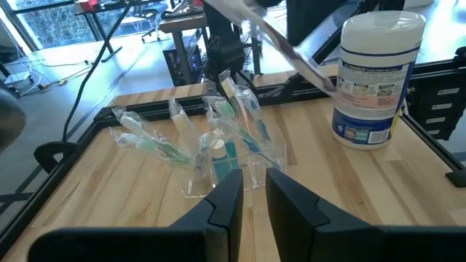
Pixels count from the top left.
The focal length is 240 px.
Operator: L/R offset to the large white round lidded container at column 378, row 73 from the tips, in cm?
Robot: 19.8 cm right
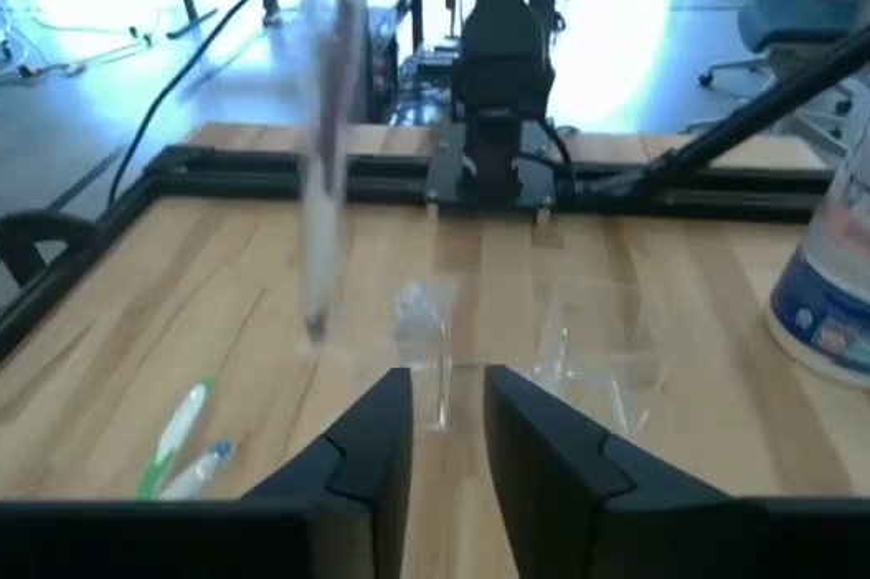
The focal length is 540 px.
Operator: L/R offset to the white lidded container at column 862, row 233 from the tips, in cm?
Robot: 25.4 cm right
